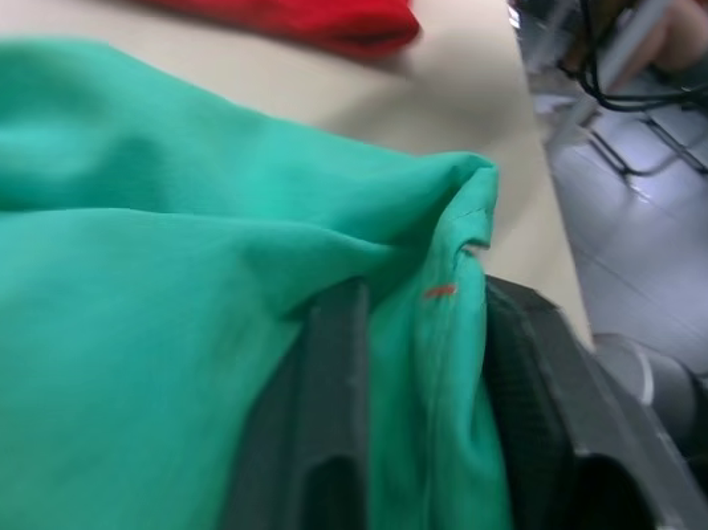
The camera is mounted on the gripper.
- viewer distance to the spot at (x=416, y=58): 12.6 inches
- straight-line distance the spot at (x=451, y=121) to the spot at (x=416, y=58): 2.4 inches
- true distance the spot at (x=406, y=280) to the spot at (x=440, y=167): 0.9 inches
